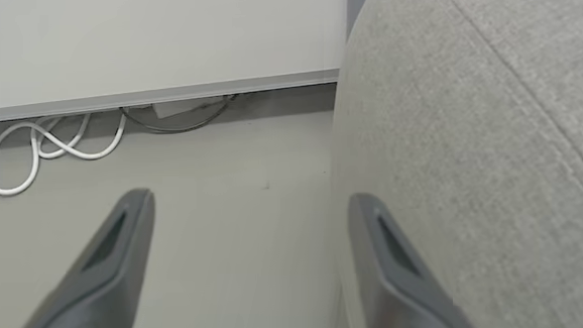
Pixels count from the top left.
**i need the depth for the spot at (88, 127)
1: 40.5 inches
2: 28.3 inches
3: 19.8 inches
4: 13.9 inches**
2

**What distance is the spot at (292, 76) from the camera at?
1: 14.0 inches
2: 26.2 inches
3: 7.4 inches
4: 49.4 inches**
2

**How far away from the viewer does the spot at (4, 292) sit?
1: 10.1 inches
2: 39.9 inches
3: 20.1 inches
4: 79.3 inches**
3

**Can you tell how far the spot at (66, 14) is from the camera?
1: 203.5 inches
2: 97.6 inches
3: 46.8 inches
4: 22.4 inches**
4

